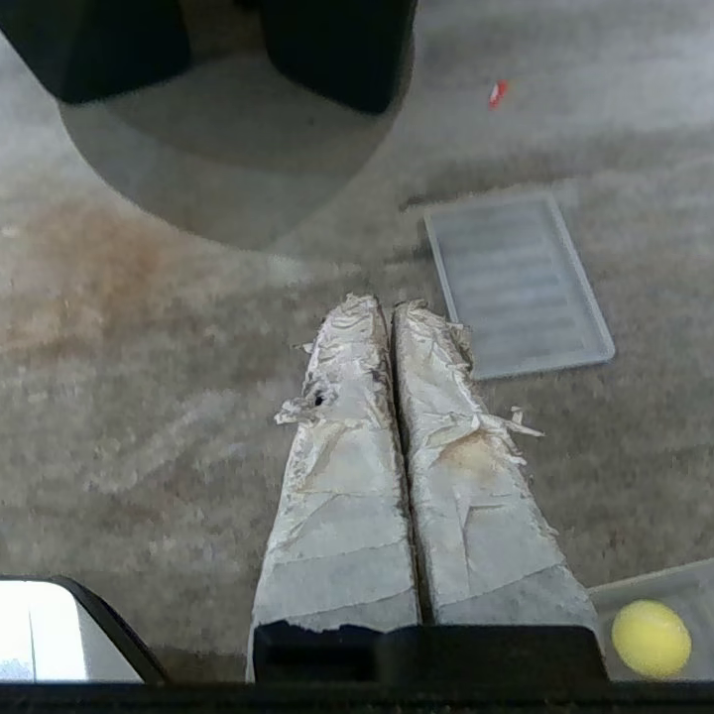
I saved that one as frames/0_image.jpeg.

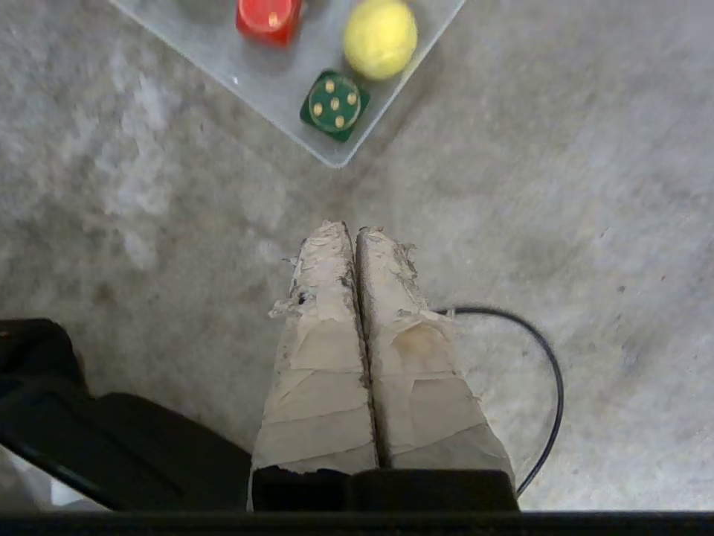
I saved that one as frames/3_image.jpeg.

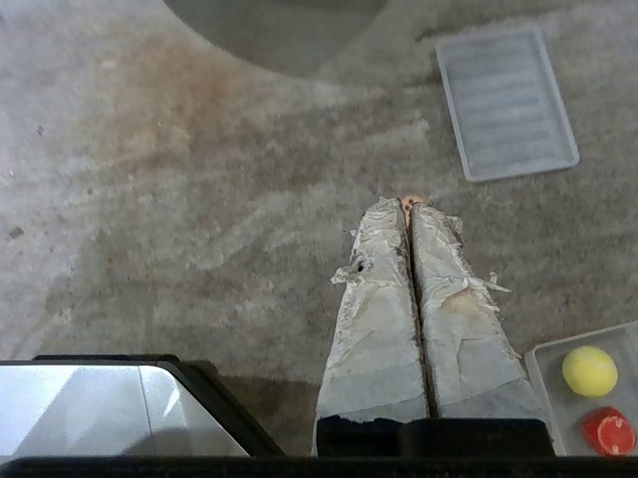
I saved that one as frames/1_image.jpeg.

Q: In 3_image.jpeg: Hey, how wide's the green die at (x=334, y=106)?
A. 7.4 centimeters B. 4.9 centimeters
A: B
